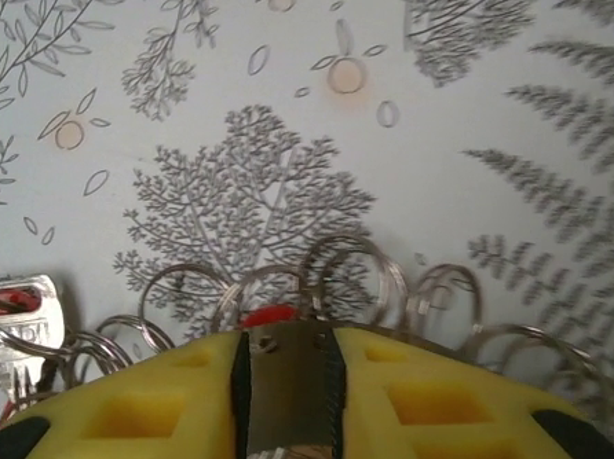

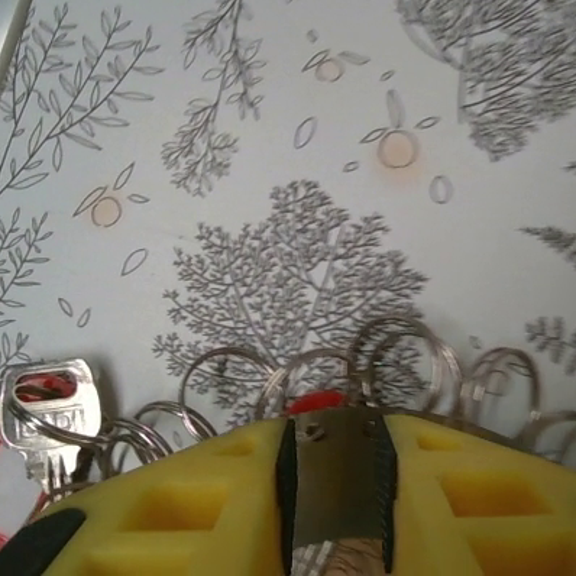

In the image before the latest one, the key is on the left.
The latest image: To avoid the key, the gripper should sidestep right.
